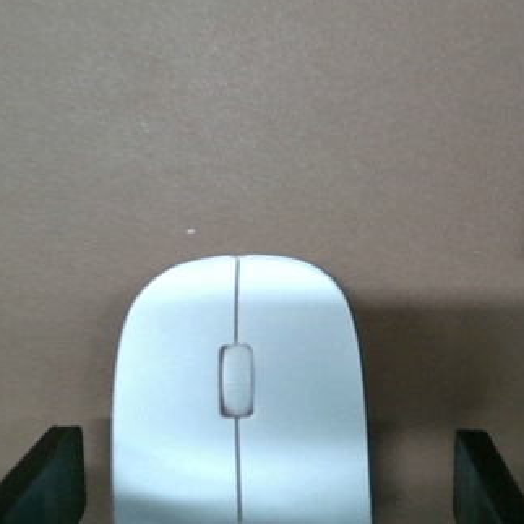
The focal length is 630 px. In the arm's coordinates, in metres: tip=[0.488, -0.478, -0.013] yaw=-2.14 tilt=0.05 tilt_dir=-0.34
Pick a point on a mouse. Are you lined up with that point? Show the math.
Mouse: at (242, 445)
Spot straight below the gripper: (270, 444)
Gap right in the image ≈ -0.003 m
Gap up in the image ≈ 0.011 m
Image right, in the arm's axes = (cos(yaw), sin(yaw)) = (cos(-2.14), sin(-2.14)) = (-0.539, -0.842)
Image up, in the arm's axes = (-sin(yaw), cos(yaw)) = (0.842, -0.539)
Move = gap right · image right + gap up · image up = -0.003 · (-0.539, -0.842) + 0.011 · (0.842, -0.539) = (0.011, -0.003) m
New position = tip + move = (0.488, -0.478) + (0.011, -0.003) = (0.499, -0.481) m
Length of the move = √(0.011² + (-0.003)²) = 0.011 m
Lined up (within 0.02 m)? 0.011 < 0.02, so yes
